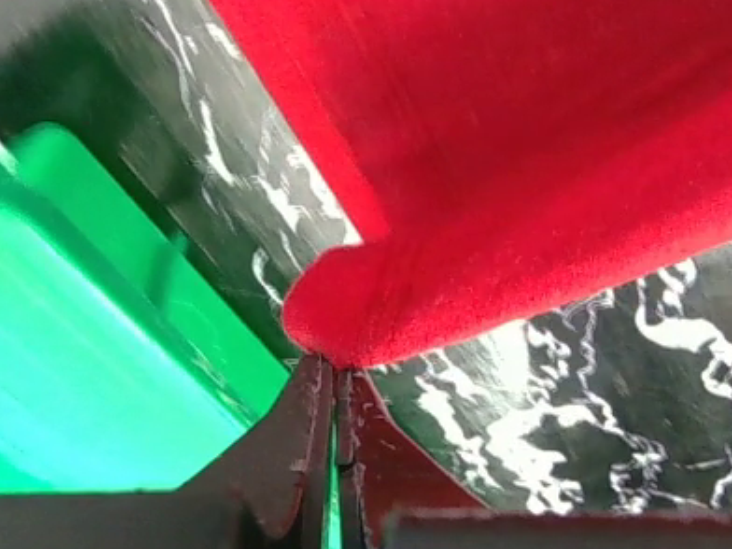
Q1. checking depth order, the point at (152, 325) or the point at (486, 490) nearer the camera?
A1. the point at (152, 325)

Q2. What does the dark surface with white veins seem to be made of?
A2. Marble, or a marble-patterned material

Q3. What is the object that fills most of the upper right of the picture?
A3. A red cloth

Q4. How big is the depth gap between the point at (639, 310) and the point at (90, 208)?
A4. 2.8 inches

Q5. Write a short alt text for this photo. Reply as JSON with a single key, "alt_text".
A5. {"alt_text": "A gripper at the corner of a red cloth on a dark, white-veined surface, with a bright green object to the left."}

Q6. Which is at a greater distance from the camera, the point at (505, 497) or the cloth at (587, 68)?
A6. the point at (505, 497)

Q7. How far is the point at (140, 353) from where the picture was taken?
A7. 7.6 inches

